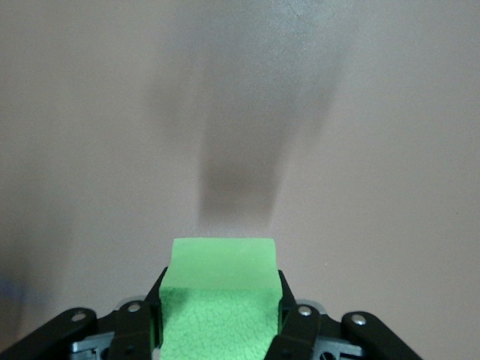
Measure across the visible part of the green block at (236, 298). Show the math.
Real span ≈ 5.2 cm
Endpoints: (160, 298), (280, 298)
Span in the image = 280 − 160 = 120 px
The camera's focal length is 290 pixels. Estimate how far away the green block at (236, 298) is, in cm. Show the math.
Depth = focal length × real span / span in the image = 290 × 5.2 / 120 = 12.6 cm
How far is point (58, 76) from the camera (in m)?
0.234
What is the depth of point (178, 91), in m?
0.237
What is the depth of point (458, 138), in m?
0.247
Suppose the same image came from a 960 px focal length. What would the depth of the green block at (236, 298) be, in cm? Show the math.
Depth = focal length × real span / span in the image = 960 × 5.2 / 120 = 41.6 cm
